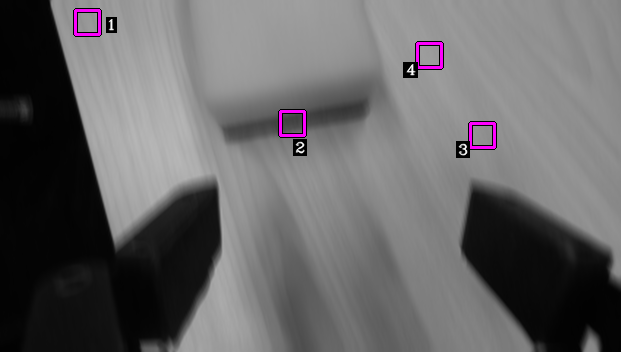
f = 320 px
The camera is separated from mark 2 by 14.8 centimetres.
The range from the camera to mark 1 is 16.5 centimetres.
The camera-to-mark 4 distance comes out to 16.1 centimetres.
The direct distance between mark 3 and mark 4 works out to 4.8 centimetres.
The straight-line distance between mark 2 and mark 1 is 12.3 centimetres.
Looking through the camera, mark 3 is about 15.0 centimetres away.
